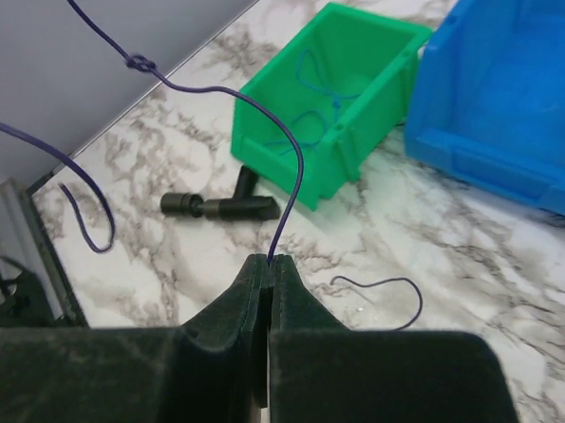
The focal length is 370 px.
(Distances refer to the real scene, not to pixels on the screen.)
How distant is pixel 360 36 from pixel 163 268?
12.18 inches

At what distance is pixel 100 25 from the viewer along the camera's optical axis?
511 millimetres

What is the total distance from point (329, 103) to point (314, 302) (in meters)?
0.356

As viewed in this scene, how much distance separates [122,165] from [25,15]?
211 mm

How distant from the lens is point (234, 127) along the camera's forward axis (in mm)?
373

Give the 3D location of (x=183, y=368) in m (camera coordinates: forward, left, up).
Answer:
(0.038, 0.010, -0.016)

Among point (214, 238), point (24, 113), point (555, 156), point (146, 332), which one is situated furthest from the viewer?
point (24, 113)

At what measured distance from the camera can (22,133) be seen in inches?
20.76

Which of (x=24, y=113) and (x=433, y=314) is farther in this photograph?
(x=24, y=113)

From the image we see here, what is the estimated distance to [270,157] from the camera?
0.351 meters

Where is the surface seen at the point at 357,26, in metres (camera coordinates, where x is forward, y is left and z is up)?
(0.362, -0.073, 0.181)

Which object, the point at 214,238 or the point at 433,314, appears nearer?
the point at 433,314

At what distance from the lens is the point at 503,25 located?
0.348 meters

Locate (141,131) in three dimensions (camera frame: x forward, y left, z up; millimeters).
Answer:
(510, 192, 109)

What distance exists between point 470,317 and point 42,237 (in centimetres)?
49.3

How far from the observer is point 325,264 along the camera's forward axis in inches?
13.07

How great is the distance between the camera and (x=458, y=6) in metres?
0.271

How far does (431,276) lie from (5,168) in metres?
0.593

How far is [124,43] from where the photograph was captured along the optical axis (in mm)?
543

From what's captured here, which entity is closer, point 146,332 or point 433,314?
point 146,332

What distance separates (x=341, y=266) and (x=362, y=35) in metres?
0.227

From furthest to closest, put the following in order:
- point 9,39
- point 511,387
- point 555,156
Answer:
1. point 9,39
2. point 555,156
3. point 511,387

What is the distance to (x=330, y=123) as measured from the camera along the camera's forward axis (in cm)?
40.2
